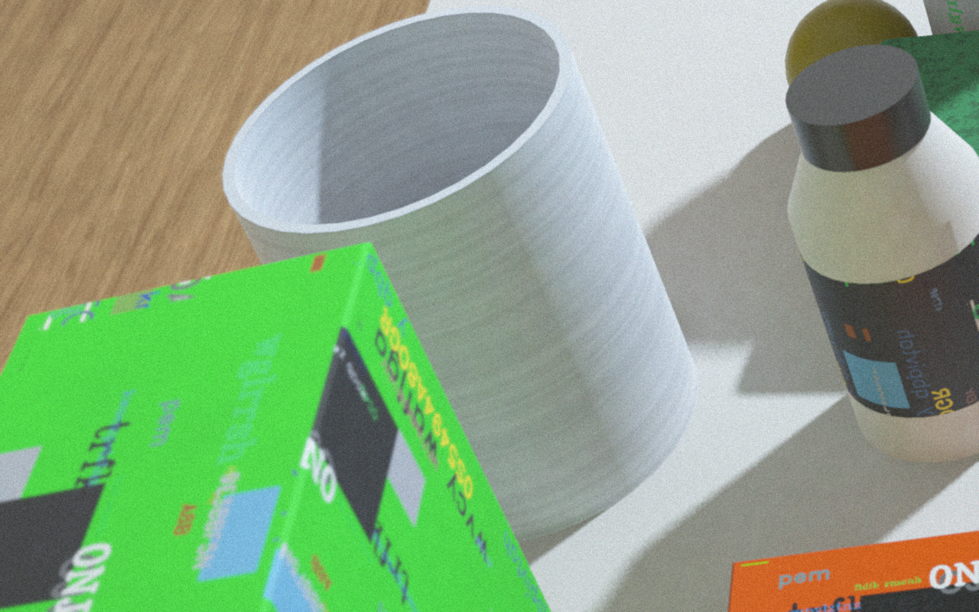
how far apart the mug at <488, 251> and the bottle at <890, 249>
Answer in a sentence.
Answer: It's about 91 mm.
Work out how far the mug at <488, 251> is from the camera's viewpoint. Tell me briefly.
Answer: 491 mm from the camera.
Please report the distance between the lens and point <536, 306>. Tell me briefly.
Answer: 504 mm.
